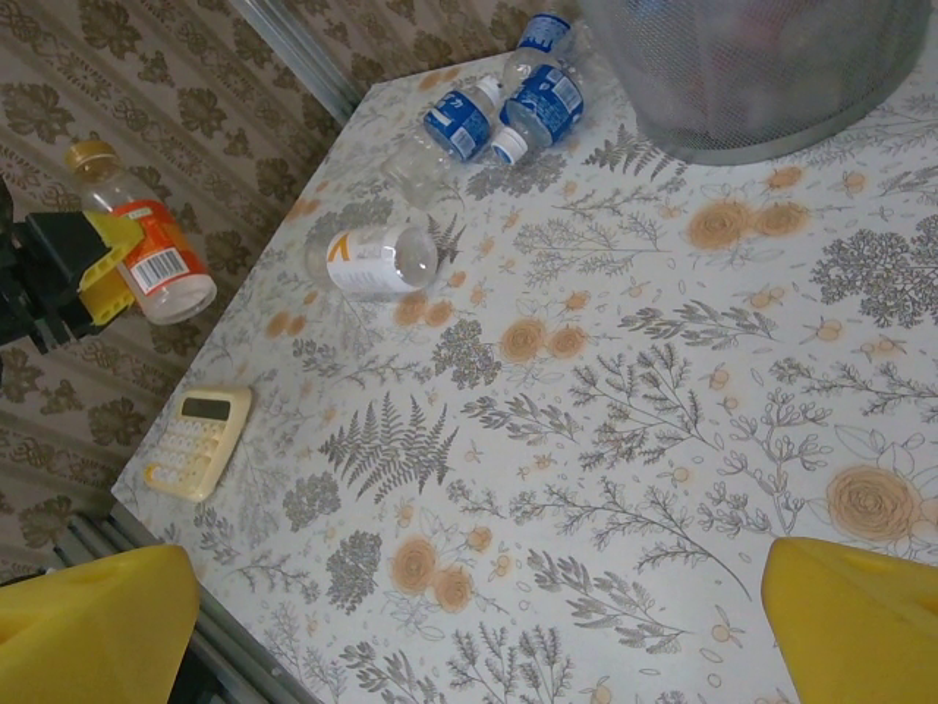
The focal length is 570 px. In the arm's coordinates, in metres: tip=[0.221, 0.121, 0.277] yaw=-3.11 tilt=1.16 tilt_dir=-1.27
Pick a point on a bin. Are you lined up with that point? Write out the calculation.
Bin: at (764, 88)
Going straight down, the gripper lands at: (761, 700)
Offset right in the picture ≈ 0.118 m
Offset up in the picture ≈ 0.338 m
Picture right, in the arm's axes = (cos(yaw), sin(yaw)) = (cos(-3.11), sin(-3.11)) = (-1.000, -0.032)
Picture up, in the arm's axes = (-sin(yaw), cos(yaw)) = (0.032, -1.000)
Move = offset right × picture right + offset up × picture up = 0.118 × (-1.000, -0.032) + 0.338 × (0.032, -1.000) = (-0.107, -0.342) m
Target = tip + move = (0.221, 0.121) + (-0.107, -0.342) = (0.114, -0.221) m
Distance to move = √((-0.107)² + (-0.342)²) = 0.358 m
Lined up (within 0.02 m)? 0.358 ≥ 0.02, so no
